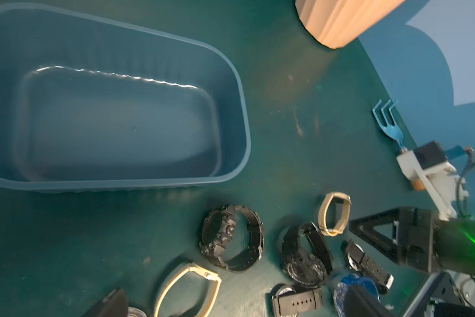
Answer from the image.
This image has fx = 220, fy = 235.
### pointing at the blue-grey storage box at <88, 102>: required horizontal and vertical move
Left 16.6 cm, then up 3.2 cm

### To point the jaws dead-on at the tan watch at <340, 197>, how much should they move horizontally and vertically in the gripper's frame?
Right 17.0 cm, then down 12.1 cm

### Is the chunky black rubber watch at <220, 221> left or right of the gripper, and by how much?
Left 1.6 cm

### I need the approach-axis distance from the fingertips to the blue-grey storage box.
~18.5 cm

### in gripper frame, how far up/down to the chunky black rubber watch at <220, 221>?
Down 7.4 cm

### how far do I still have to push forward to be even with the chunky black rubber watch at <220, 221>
~12.2 cm

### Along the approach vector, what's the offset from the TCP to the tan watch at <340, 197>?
~23.0 cm

